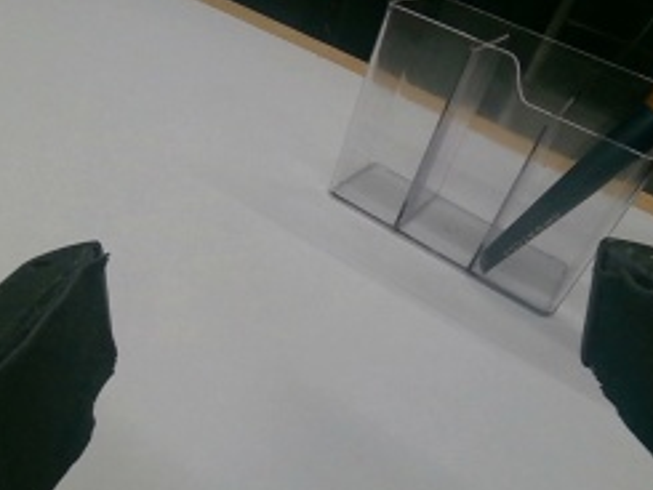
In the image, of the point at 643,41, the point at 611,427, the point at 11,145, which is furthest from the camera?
the point at 643,41

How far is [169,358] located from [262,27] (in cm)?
42.5

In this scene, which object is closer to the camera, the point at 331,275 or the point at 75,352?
the point at 75,352

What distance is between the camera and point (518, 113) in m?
0.24

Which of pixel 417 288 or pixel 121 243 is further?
pixel 417 288

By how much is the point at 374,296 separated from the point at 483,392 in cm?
5.9

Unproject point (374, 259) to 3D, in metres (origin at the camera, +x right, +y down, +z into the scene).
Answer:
(0.022, 0.007, 0.275)

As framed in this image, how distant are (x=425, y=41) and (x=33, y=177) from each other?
182 mm

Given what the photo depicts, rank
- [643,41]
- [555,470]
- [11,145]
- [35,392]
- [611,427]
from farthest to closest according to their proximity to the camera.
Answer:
[643,41]
[11,145]
[611,427]
[555,470]
[35,392]

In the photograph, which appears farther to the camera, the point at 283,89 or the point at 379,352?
the point at 283,89

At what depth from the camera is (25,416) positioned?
0.211 feet

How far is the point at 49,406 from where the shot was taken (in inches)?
2.76

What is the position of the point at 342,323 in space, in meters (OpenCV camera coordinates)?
(0.006, 0.031, 0.233)

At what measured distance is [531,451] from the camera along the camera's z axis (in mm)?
208

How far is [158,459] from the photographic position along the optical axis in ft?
0.54

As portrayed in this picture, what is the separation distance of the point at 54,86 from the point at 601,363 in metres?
0.32

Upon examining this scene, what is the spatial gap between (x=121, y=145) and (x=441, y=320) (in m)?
0.18

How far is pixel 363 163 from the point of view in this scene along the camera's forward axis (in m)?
0.29

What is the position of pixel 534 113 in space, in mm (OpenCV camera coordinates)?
(84, -54, 238)

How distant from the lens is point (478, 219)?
0.889 feet

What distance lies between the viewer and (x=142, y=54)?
39.1 centimetres

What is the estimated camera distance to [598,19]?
1529mm

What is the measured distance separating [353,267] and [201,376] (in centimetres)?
9.7
